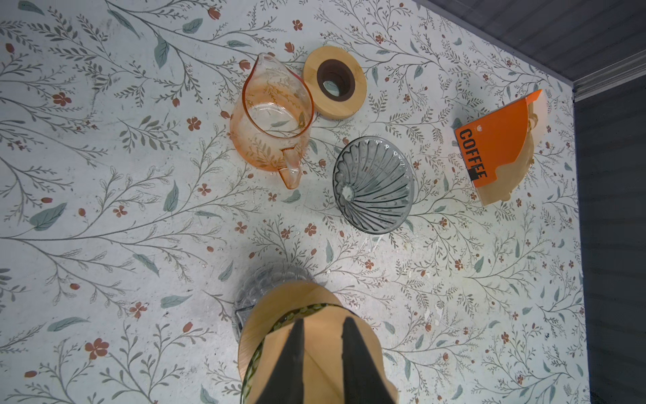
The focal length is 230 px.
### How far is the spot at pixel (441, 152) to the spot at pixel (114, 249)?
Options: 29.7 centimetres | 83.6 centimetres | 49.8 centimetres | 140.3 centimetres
49.8 centimetres

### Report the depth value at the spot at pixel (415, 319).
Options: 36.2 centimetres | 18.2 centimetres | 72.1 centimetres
36.2 centimetres

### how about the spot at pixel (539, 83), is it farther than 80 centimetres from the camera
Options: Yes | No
No

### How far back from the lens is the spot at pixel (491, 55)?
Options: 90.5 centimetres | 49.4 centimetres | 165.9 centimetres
49.4 centimetres

